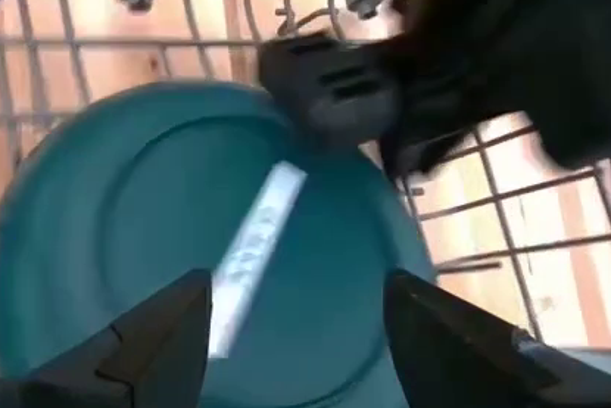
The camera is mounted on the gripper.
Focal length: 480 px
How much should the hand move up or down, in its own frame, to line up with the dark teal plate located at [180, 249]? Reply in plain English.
The gripper's vertical error to the dark teal plate located at [180, 249], expressed in its own frame, is 0.029 m down.
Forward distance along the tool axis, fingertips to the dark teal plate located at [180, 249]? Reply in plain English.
Along the gripper's pointing direction, the dark teal plate located at [180, 249] lies ahead of the fingertips by 0.076 m.
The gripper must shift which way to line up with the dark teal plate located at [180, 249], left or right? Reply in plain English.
With respect to the fingers, the dark teal plate located at [180, 249] is located on the left.
